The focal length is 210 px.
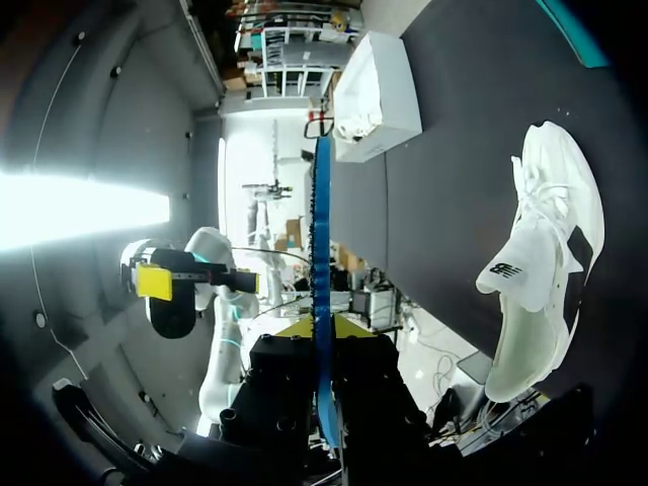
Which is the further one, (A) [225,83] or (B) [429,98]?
(A) [225,83]

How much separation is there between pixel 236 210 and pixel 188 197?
1208 mm

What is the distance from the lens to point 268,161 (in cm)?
452.3

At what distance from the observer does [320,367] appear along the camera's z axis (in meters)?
0.081

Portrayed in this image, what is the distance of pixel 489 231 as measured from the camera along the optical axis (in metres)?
0.256

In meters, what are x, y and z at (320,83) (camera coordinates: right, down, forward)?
(-0.124, -3.726, 4.173)

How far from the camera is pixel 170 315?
197mm

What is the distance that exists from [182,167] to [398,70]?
16.024 feet

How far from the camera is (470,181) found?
0.938 ft

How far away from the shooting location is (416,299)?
472 millimetres

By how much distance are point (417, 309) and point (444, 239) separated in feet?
5.049

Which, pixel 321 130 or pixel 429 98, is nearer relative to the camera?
pixel 429 98

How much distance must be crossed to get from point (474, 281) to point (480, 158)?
20.2 cm

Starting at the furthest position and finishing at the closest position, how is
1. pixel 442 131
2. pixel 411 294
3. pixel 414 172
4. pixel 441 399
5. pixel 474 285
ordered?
pixel 441 399 → pixel 411 294 → pixel 414 172 → pixel 442 131 → pixel 474 285

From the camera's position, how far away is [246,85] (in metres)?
3.743

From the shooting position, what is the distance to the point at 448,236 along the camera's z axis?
358 mm

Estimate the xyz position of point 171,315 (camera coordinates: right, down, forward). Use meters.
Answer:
(-0.186, 0.093, 0.199)

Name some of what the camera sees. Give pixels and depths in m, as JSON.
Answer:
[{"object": "insole", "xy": [322, 263], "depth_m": 0.084}]
